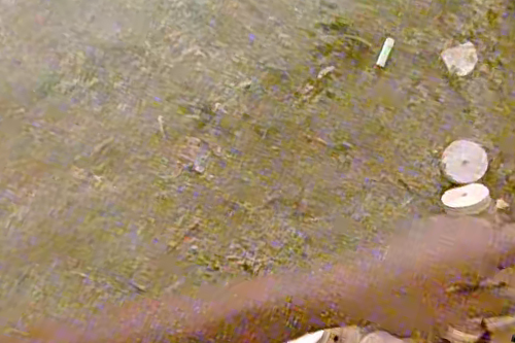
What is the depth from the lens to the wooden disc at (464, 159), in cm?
65.6
